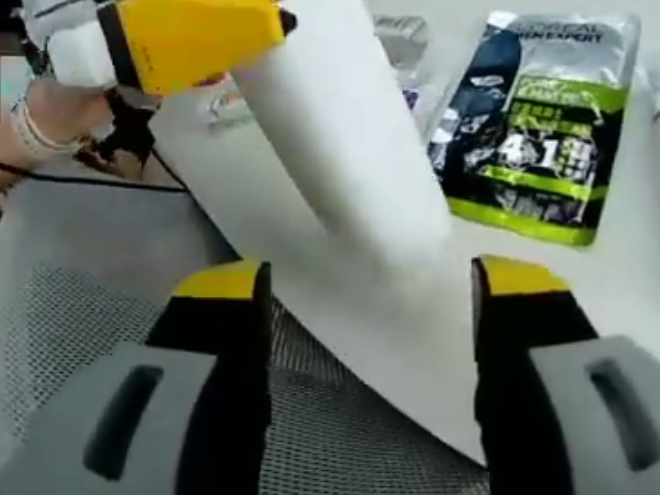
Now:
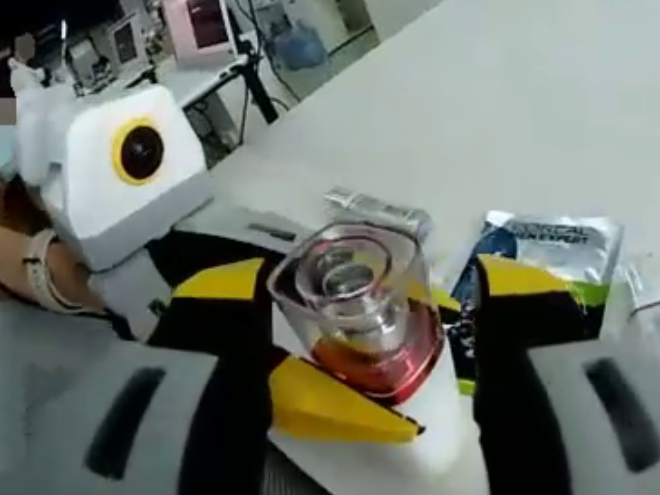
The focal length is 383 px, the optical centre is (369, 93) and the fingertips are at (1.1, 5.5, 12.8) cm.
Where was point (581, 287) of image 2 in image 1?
[594, 90]
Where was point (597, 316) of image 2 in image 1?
[614, 128]
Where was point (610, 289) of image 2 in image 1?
[628, 93]
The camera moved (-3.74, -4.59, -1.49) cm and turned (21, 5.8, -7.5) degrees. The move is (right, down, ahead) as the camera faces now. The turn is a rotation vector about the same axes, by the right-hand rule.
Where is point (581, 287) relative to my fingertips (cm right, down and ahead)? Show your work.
Match in image 1: (594, 90)
Lens distortion: too large to triangulate
Depth by eye ≈ 20.3 cm
Right of the camera ≈ 14.1 cm
Down from the camera ≈ 12.9 cm
Offset = (right, down, depth) − fingertips = (14.1, 12.9, 20.3) − (1.1, 5.5, 12.8) = (13.0, 7.4, 7.5) cm
Between the fingers? no
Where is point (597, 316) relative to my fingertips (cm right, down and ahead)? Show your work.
Match in image 1: (614, 128)
Lens distortion: too large to triangulate
Depth by eye ≈ 17.8 cm
Right of the camera ≈ 14.3 cm
Down from the camera ≈ 14.0 cm
Offset = (right, down, depth) − fingertips = (14.3, 14.0, 17.8) − (1.1, 5.5, 12.8) = (13.2, 8.5, 5.0) cm
Between the fingers? no
